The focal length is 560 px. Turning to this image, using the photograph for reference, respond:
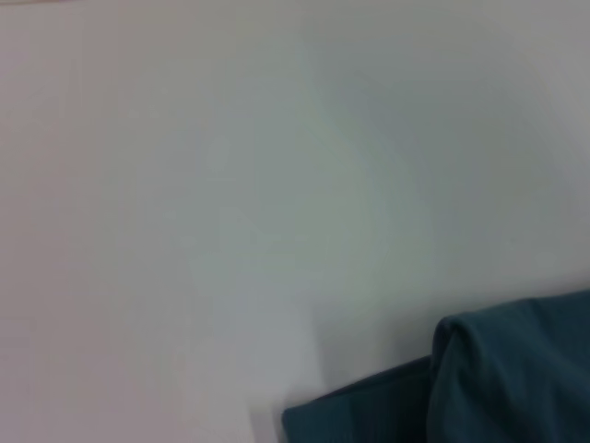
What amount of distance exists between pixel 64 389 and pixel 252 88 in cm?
16.2

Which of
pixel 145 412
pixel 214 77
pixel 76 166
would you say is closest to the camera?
pixel 145 412

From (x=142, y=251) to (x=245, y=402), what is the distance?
0.242ft

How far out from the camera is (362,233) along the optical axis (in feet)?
0.816

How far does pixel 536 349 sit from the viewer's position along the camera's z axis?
0.206 meters

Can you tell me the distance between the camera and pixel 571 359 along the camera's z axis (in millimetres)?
218

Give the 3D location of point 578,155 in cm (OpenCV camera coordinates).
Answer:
(14.8, -3.6, 28.9)

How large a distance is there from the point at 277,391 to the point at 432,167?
0.433 ft

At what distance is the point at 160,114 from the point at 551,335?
0.638 feet

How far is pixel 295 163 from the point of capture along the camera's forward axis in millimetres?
262

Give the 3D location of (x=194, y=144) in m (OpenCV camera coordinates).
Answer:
(-0.043, -0.037, 0.260)

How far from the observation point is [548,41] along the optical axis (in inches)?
12.98

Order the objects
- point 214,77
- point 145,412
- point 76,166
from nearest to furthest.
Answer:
1. point 145,412
2. point 76,166
3. point 214,77

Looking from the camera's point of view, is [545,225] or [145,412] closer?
[145,412]

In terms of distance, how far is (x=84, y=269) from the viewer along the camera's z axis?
223 mm

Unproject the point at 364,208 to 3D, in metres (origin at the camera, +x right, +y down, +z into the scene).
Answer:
(0.035, -0.008, 0.256)

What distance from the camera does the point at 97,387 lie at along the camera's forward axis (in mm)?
203

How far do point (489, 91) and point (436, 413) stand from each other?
0.184m

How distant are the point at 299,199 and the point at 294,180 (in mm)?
10

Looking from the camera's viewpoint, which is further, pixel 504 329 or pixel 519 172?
pixel 519 172

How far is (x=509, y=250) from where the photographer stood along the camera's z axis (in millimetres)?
255

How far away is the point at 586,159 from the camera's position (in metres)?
0.288

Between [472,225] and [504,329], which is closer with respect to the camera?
[504,329]
